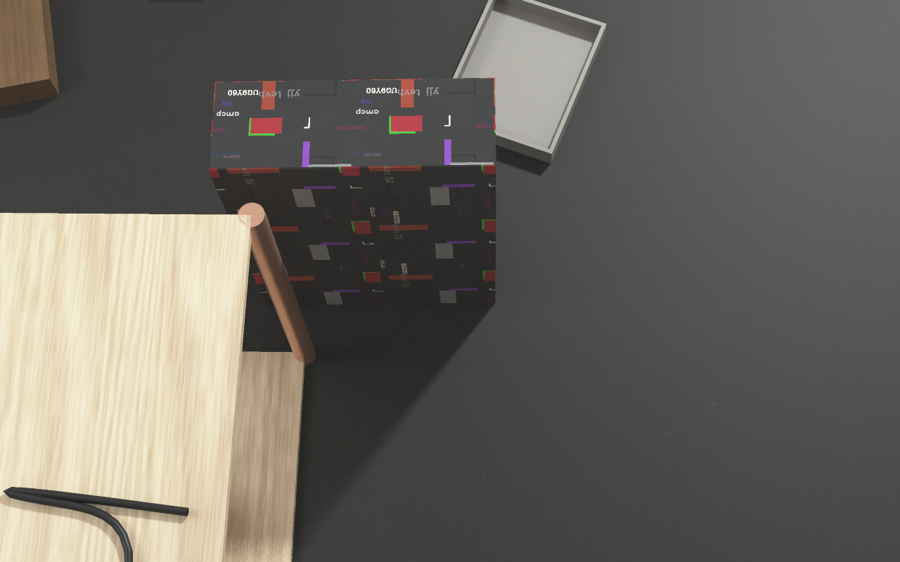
How long would a straight line from the tray at (532, 69) to the box at (365, 184) be? Use millimeters. A rough figure will do. 293
What distance separates the surface at (50, 489) from the surface at (116, 470)? Use millimeters. A rough figure will do. 35
What is the distance between the surface at (167, 261) and the surface at (242, 74), measured point to point? Use millimeters. A rough figure will do. 352
how far is it the surface at (2, 41) to the surface at (266, 214)
Use millimeters. A rough figure will do. 342
between the surface at (242, 74) and the surface at (266, 214) which is further from camera surface at (242, 74)
How much farther away does the surface at (2, 41) sit than the box at (365, 184)? Use millimeters. A rough figure will do. 245
How far away does the tray at (532, 69) sit from the point where this was shot? Use millimeters. A rough figure will do. 1051
